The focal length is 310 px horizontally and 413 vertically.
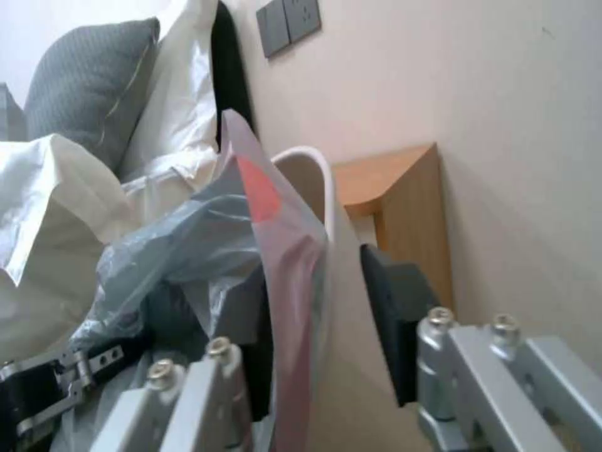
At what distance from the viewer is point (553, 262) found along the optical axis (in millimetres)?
557

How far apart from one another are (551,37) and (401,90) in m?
0.249

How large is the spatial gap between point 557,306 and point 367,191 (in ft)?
1.433

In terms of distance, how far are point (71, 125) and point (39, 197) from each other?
0.941ft

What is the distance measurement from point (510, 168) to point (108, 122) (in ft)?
2.687

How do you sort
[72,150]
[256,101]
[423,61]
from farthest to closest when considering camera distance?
1. [256,101]
2. [423,61]
3. [72,150]

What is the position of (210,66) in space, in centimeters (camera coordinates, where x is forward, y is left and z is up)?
(77.8, 23.4, 31.2)

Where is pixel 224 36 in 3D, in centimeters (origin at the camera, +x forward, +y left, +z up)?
(82.5, 20.9, 39.4)

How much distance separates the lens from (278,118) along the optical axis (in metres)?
0.845

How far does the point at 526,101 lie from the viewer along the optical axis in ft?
1.716

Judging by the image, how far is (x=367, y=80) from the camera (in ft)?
2.237

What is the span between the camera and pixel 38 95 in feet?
2.131

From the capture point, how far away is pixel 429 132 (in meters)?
0.631

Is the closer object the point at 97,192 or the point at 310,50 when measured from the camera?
the point at 97,192

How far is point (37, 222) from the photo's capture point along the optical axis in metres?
0.376

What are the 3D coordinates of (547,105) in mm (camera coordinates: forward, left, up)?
(508, -412, 157)

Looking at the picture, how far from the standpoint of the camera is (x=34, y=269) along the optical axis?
435 mm

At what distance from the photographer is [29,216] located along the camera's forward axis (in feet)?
1.248

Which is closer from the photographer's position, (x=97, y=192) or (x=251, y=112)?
(x=97, y=192)

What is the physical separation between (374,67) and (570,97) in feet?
1.134

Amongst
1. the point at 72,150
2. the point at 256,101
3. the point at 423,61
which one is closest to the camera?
the point at 72,150

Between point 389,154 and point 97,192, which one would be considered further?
point 389,154

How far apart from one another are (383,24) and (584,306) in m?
0.549
